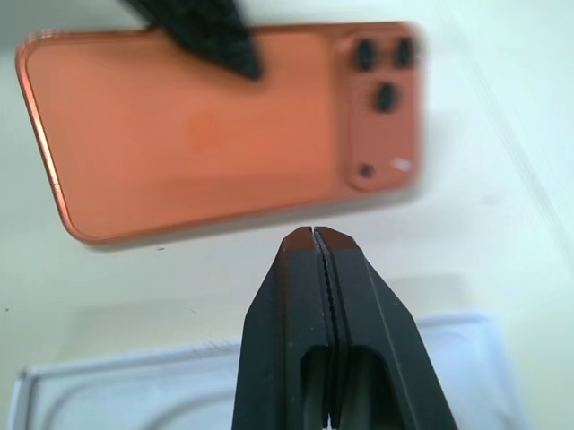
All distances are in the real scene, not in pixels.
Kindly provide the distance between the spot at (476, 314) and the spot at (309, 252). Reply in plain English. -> Somewhere around 14.5 centimeters.
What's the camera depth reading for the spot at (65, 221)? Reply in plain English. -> 14.6 centimeters.
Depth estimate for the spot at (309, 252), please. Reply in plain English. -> Close to 7.7 centimeters.
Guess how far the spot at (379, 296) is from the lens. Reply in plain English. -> Depth: 6.8 centimeters.
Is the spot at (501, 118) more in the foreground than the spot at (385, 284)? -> no
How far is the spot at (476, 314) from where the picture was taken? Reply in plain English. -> Estimated at 18.0 centimeters.
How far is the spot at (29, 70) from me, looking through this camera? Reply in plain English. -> 13.3 centimeters, roughly.
